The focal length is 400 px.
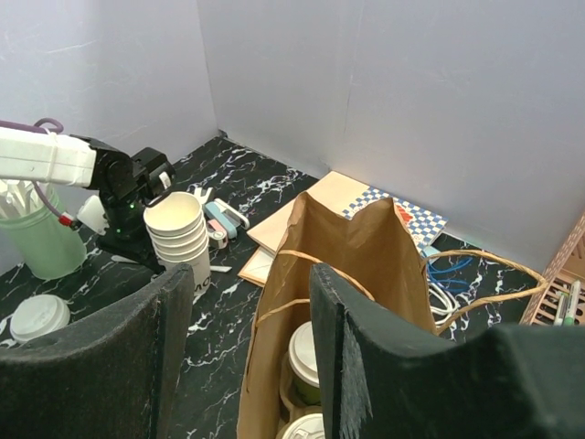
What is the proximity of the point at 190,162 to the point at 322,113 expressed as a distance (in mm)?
358

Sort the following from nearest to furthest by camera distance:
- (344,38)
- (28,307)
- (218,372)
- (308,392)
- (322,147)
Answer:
(308,392)
(218,372)
(28,307)
(344,38)
(322,147)

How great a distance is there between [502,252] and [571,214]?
0.454 ft

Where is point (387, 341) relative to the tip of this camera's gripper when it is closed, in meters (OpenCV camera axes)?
(0.034, 0.004, -0.074)

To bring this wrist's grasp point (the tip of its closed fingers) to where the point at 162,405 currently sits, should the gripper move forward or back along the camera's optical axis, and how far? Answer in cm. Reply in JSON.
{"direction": "back", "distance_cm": 4.7}

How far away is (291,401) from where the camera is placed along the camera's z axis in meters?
0.523

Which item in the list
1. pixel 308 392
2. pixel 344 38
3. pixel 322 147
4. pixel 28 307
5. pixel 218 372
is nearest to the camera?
pixel 308 392

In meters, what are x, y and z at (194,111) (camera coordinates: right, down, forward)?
(-0.257, -0.282, 1.020)

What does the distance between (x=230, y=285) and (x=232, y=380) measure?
17.7cm

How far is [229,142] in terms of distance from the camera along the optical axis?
1060mm

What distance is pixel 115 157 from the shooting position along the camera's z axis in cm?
51.8

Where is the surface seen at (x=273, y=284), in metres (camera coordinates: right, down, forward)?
(-0.017, 0.056, 0.342)

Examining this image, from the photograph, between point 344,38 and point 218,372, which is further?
point 344,38

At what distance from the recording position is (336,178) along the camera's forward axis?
2.946 feet

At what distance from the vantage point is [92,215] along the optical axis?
0.648 meters

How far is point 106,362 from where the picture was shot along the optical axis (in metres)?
0.065

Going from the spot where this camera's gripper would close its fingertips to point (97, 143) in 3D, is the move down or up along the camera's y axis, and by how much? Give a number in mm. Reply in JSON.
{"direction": "up", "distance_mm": 122}

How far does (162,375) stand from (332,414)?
1.76 inches

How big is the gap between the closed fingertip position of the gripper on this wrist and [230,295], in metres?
0.566

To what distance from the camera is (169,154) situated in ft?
3.248

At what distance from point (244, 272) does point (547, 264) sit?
1.789 feet

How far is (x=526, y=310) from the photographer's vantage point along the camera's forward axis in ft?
2.193

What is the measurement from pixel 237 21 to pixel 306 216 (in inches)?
24.70

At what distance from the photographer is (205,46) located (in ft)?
3.144

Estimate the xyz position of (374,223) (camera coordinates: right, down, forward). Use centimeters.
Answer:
(8.3, 0.4, 41.3)

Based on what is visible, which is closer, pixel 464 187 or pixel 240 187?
pixel 464 187

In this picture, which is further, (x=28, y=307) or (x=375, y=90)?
(x=375, y=90)
